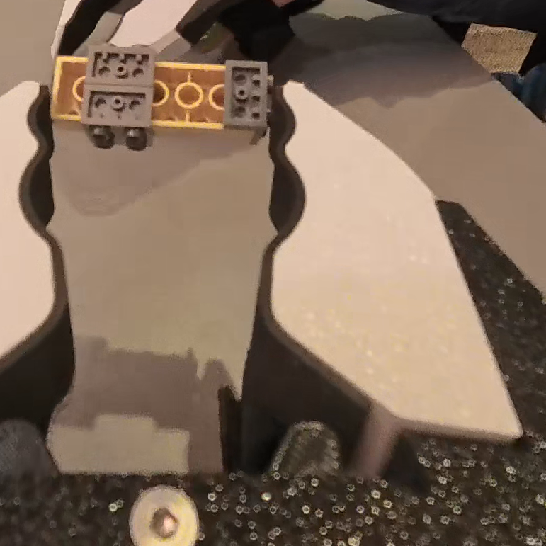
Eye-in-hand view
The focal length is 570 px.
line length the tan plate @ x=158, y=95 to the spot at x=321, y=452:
90 mm
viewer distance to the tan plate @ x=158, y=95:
128 mm
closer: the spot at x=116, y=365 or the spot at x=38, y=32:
The spot at x=116, y=365
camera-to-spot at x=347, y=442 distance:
77 mm
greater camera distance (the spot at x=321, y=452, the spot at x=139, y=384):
The spot at x=139, y=384
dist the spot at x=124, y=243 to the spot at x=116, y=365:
45 mm
